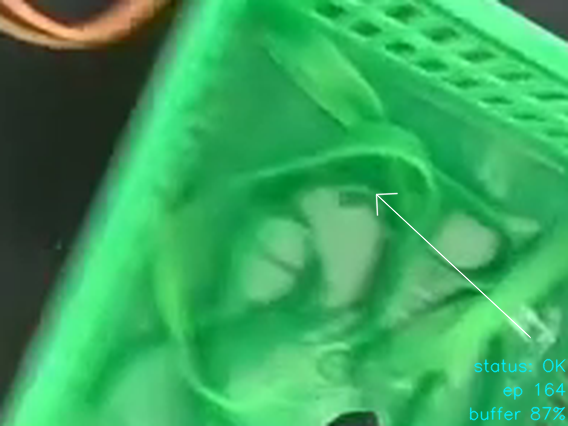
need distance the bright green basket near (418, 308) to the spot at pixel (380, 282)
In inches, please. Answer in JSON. {"result_in": 0.4}
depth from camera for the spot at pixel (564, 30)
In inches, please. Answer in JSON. {"result_in": 7.5}
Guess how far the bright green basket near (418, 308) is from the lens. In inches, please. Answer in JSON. {"result_in": 7.8}
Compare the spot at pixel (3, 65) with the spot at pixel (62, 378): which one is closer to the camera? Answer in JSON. {"result": "spot at pixel (62, 378)"}
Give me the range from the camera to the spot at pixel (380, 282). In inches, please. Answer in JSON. {"result_in": 7.7}
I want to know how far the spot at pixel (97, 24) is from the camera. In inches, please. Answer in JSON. {"result_in": 7.2}
